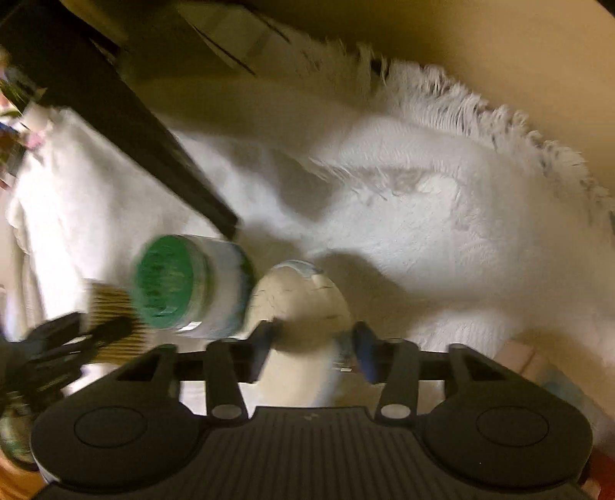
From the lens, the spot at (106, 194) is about 10.3 in away.
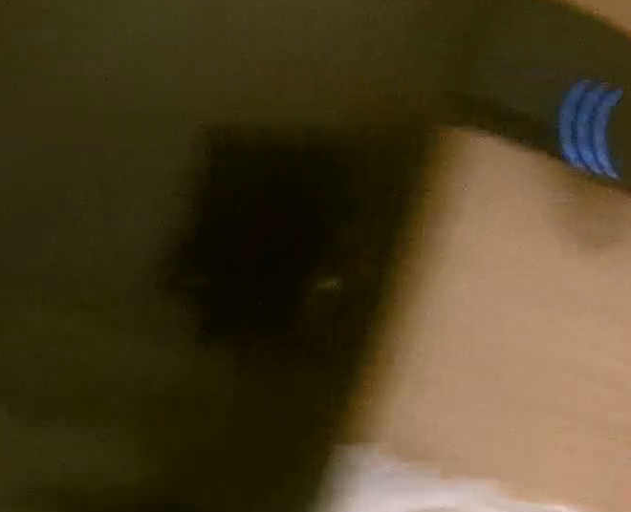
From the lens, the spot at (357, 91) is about 9.6 in away.
